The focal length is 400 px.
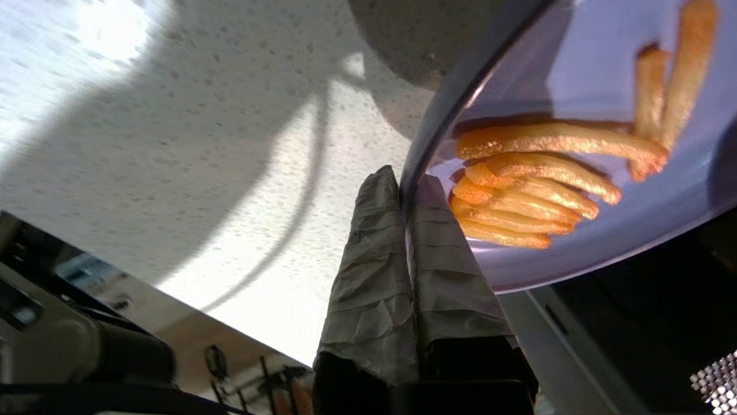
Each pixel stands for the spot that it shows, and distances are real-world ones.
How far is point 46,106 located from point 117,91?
0.079ft

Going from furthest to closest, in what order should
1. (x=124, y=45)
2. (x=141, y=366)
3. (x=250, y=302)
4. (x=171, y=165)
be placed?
(x=141, y=366)
(x=250, y=302)
(x=171, y=165)
(x=124, y=45)

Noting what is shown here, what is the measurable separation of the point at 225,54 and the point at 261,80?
20mm

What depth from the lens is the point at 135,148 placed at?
0.563ft

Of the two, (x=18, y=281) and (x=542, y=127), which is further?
(x=18, y=281)

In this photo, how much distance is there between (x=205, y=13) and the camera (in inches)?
5.62

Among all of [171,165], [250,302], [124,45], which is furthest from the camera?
[250,302]

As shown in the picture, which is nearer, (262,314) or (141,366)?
(262,314)

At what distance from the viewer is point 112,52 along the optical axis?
139mm

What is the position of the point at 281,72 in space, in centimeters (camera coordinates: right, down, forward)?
(-3.8, -5.9, 17.5)

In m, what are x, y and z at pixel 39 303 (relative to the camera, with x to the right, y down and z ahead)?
(-0.507, 0.148, 0.603)

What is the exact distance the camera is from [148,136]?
17.0 cm

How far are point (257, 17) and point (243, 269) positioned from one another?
17.5cm

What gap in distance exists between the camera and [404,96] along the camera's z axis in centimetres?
21.9

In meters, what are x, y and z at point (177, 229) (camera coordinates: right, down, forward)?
(-0.106, 0.012, 0.219)

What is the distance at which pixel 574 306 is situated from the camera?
245 millimetres

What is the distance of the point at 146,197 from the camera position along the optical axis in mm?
194

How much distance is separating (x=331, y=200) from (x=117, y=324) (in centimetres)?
50.3

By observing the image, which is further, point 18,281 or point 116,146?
point 18,281

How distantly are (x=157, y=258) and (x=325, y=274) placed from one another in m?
0.14

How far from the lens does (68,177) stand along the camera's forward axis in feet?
0.55

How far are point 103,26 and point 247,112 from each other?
0.06m

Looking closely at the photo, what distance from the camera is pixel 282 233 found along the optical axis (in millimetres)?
265
